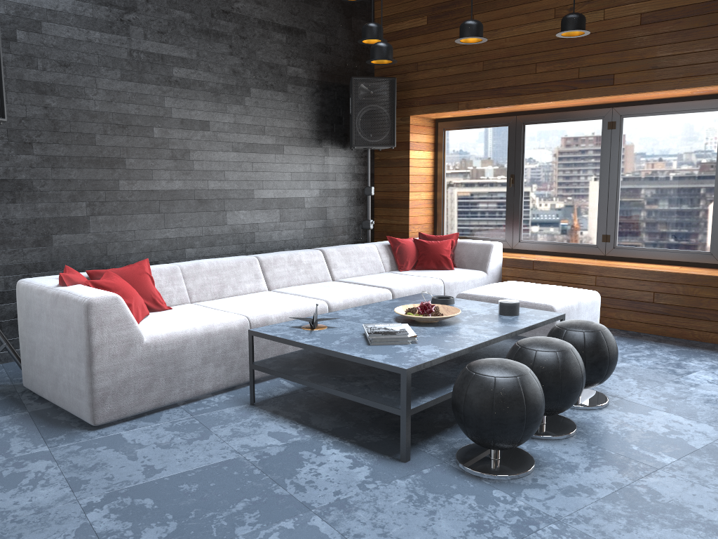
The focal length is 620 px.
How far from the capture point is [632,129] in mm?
5540

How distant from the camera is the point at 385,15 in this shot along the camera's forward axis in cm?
668

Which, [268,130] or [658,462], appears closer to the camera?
[658,462]

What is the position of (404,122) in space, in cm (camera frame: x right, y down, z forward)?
(49, -156, 665)

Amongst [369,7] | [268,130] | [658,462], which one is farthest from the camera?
[369,7]

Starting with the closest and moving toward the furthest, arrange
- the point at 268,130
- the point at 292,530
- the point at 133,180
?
1. the point at 292,530
2. the point at 133,180
3. the point at 268,130

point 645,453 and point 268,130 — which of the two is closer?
point 645,453

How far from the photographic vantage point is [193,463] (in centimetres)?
277

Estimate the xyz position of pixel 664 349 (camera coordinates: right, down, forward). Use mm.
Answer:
(2297, 608, 4677)

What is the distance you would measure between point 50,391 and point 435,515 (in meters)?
2.30

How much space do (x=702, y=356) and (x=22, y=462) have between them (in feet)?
14.2

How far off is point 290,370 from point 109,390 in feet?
3.02

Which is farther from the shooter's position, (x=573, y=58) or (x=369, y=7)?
(x=369, y=7)

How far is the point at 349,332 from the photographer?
3.40 m

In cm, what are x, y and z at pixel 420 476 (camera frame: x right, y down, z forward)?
(26, 88, 264)

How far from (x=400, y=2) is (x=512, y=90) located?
5.54 feet

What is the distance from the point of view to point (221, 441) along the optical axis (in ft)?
9.87

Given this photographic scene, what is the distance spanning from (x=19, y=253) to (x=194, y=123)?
1.76m

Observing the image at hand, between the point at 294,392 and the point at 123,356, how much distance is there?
1.02 m

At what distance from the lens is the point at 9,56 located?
419 centimetres

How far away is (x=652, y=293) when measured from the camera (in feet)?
16.8

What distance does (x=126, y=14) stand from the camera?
475 cm

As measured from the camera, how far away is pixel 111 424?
3.22 meters
